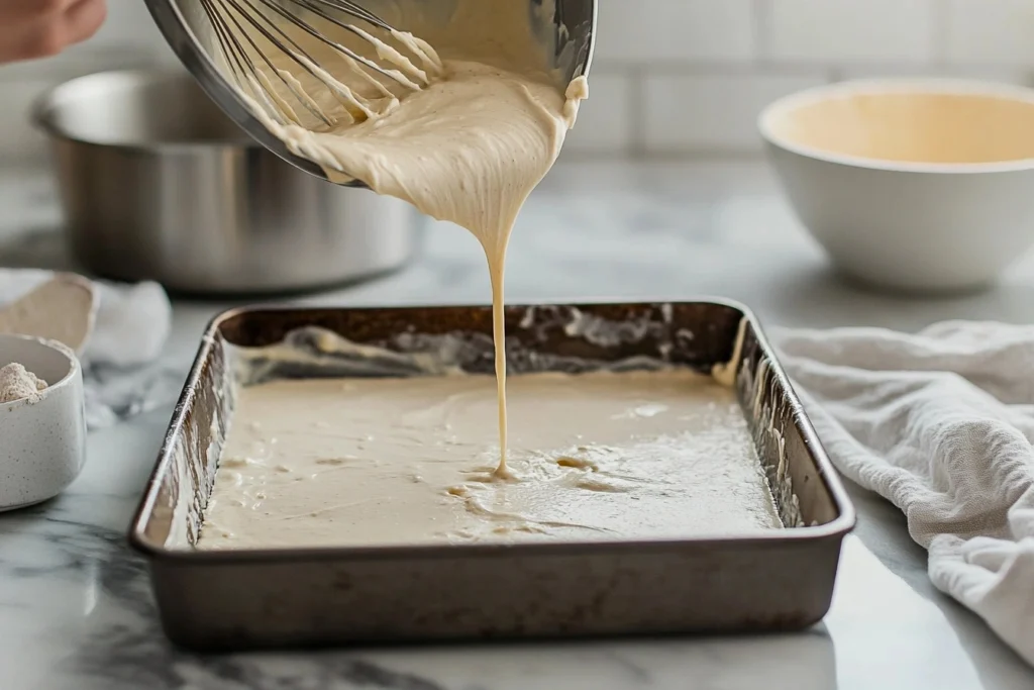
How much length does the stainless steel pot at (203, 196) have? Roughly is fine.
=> 18 cm
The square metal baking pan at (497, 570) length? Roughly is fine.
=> 24 cm
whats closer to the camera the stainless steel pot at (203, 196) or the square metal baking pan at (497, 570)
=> the square metal baking pan
